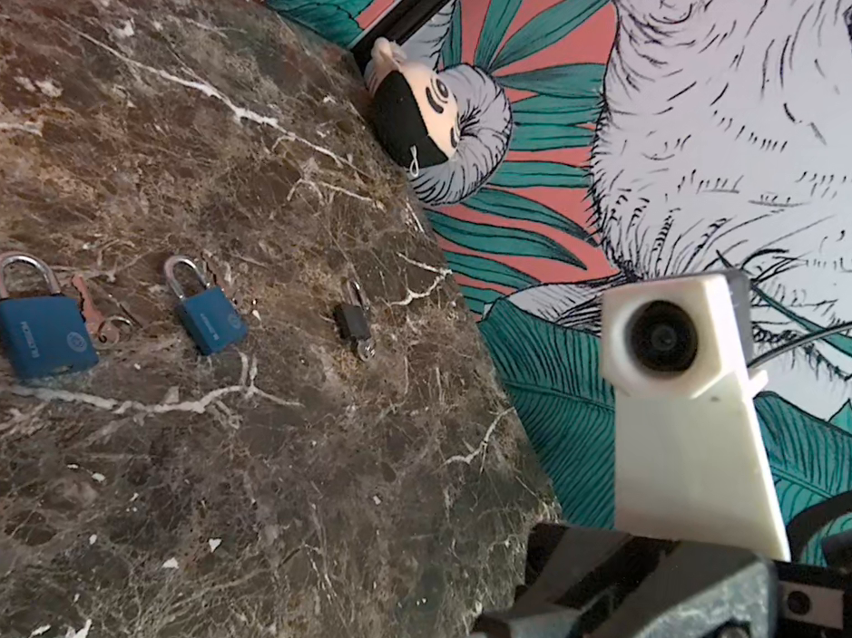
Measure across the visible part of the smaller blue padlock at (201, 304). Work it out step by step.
True size: about 6.9 cm
Edges: (171, 257), (229, 346)
Size in the image = sqrt((229 - 171)^2 + (346 - 257)^2) = 106 px
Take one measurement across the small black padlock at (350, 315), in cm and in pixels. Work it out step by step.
True size: about 6.9 cm
Edges: (343, 282), (360, 357)
Size in the image = sqrt((360 - 343)^2 + (357 - 282)^2) = 77 px
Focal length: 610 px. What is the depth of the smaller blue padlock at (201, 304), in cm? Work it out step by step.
Distance from the camera = focal length * true size / size in the image = 610 * 6.9 / 106 = 39.7 cm
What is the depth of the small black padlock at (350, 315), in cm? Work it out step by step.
Distance from the camera = focal length * true size / size in the image = 610 * 6.9 / 77 = 54.7 cm
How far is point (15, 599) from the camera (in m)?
0.254
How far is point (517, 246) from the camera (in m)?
0.796
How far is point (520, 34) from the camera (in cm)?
76.1
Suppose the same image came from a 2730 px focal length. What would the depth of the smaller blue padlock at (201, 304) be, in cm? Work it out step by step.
Distance from the camera = focal length * true size / size in the image = 2730 * 6.9 / 106 = 177.7 cm
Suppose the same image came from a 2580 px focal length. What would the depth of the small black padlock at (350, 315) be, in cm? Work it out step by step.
Distance from the camera = focal length * true size / size in the image = 2580 * 6.9 / 77 = 231.2 cm
